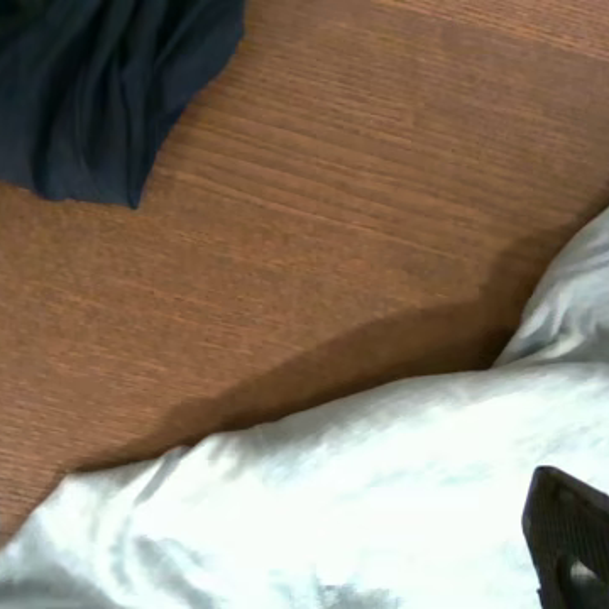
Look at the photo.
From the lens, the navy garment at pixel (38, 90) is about 19.5 centimeters away.
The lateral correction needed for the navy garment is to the left.
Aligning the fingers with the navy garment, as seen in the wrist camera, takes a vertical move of 5.5 centimeters up.
